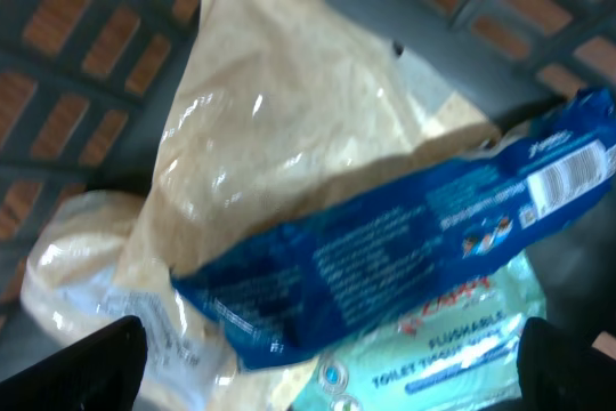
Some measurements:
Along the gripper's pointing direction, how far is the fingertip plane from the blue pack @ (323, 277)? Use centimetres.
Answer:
3.9 centimetres
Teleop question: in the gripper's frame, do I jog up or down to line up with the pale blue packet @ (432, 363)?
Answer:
Down
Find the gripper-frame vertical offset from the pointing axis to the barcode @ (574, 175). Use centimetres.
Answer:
Up 2.0 centimetres
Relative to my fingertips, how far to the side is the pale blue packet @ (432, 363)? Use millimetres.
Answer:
Right 47 millimetres
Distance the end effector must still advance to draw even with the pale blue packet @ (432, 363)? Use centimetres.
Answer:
4.2 centimetres
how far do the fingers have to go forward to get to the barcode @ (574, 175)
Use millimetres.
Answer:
63 millimetres
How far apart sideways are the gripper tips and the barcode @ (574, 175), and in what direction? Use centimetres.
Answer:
Right 9.7 centimetres
